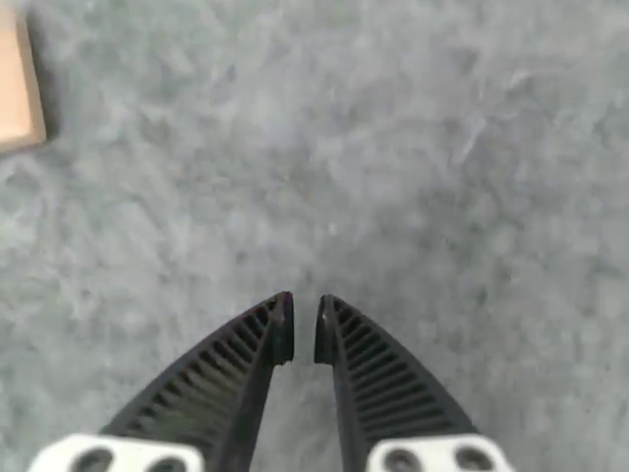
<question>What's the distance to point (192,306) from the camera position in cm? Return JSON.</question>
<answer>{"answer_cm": 14.0}</answer>
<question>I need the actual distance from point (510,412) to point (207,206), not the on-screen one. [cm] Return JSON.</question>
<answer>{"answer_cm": 11.9}</answer>
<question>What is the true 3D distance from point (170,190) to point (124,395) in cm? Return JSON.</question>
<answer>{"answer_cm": 6.5}</answer>
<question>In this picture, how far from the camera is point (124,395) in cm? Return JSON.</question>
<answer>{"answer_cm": 13.4}</answer>
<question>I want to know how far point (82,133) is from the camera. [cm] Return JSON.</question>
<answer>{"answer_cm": 14.7}</answer>
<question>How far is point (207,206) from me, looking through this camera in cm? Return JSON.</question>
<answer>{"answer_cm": 14.5}</answer>
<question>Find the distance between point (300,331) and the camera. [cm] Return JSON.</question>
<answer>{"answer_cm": 14.1}</answer>
